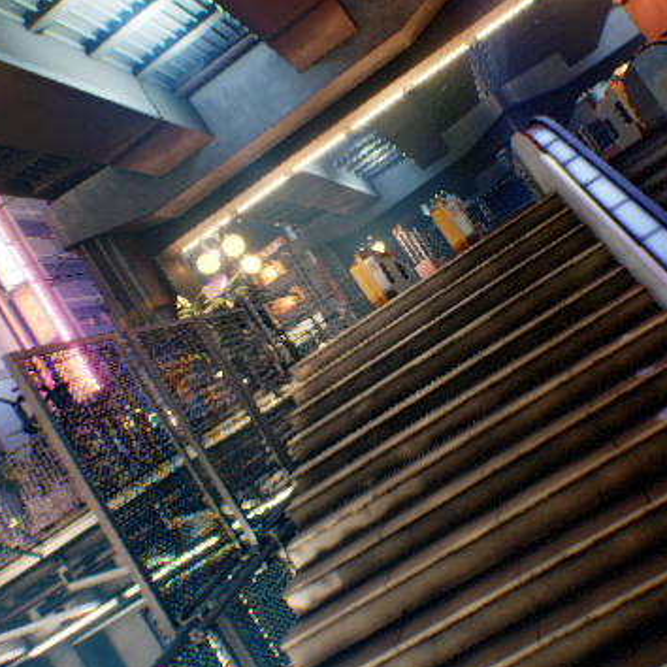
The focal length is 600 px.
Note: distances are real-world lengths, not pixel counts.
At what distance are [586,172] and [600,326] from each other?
155 cm

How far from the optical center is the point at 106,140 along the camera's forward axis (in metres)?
15.8

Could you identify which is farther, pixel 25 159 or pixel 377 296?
pixel 25 159

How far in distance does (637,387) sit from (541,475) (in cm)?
101

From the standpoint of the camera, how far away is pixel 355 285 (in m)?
41.3

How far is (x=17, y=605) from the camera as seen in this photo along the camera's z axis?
11.9 metres

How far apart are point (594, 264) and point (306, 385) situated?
3695 mm

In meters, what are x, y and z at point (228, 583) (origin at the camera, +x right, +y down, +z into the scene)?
(-0.80, 2.03, 5.45)

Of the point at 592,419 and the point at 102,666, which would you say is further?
the point at 102,666

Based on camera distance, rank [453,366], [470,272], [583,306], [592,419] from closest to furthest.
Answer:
[592,419] → [583,306] → [453,366] → [470,272]

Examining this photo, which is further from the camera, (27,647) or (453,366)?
(27,647)

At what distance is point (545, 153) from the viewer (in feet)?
20.1

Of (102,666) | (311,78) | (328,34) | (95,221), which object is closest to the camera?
(102,666)

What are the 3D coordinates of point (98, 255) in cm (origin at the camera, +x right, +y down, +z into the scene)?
(-741, -268, 2094)

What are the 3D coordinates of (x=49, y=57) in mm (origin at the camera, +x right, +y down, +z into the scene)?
(-5750, -5785, 13042)

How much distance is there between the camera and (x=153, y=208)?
19517 mm

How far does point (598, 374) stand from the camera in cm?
481

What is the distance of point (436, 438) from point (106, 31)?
43.5 ft

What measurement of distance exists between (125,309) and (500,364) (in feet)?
55.7

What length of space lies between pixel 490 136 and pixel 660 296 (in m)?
36.6

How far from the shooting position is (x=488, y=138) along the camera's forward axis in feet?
124

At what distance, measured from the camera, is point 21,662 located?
13.7m

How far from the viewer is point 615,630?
3697 millimetres
